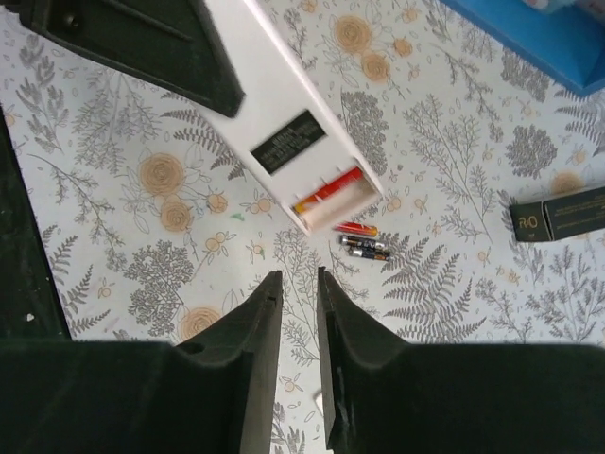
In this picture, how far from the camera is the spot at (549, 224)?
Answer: about 35 centimetres
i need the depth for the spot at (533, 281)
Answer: about 39 centimetres
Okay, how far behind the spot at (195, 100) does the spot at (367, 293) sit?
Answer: about 20 centimetres
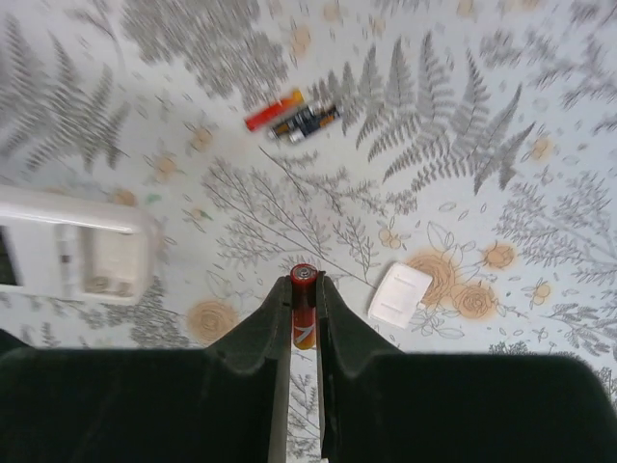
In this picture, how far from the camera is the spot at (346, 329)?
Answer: about 9 centimetres
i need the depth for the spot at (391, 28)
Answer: about 25 centimetres
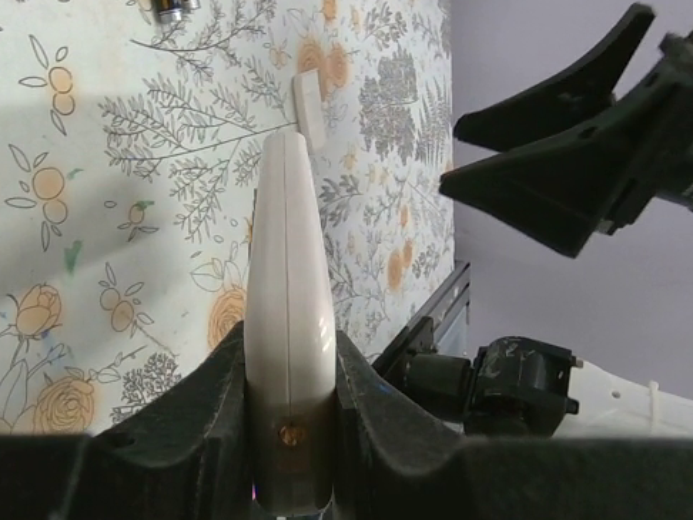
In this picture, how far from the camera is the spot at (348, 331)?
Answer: about 43 centimetres
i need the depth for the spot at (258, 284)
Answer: about 10 centimetres
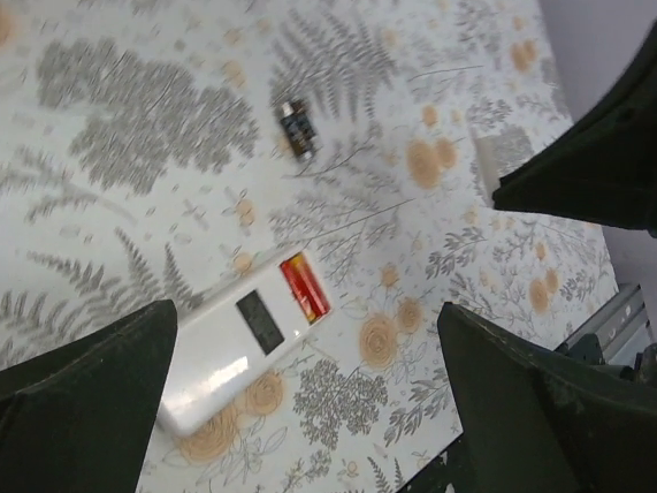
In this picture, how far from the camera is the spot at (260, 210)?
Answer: about 30 centimetres
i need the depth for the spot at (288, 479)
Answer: about 28 centimetres
